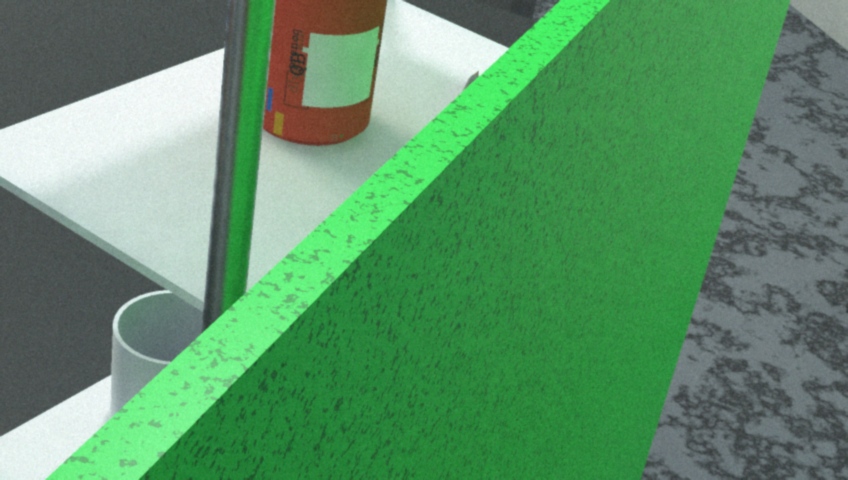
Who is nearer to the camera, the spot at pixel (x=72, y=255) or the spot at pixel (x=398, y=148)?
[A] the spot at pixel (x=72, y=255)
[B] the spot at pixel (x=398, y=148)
B

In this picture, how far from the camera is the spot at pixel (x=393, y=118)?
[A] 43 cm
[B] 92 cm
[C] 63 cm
B

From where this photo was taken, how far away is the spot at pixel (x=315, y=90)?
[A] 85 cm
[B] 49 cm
A

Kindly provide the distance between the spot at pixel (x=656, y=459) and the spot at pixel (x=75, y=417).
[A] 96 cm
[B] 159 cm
B

